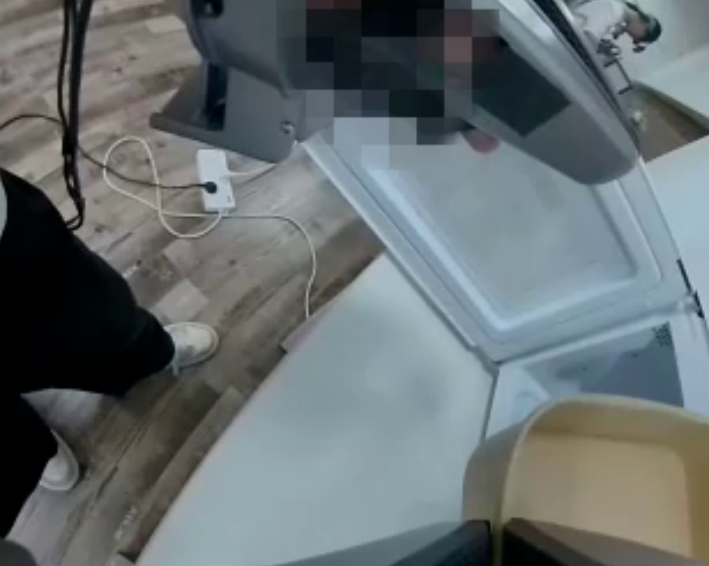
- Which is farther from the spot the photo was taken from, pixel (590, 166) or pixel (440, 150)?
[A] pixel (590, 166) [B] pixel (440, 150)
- [B]
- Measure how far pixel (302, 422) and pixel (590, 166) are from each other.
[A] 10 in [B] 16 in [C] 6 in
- [A]
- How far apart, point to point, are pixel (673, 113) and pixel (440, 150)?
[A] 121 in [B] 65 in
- [A]
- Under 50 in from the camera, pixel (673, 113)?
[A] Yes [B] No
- [B]
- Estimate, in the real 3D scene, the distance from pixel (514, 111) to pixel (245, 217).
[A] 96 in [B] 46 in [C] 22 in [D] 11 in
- [B]
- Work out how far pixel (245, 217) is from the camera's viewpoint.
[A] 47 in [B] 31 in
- [A]
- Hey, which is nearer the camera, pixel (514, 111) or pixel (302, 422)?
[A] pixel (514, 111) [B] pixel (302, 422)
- [A]
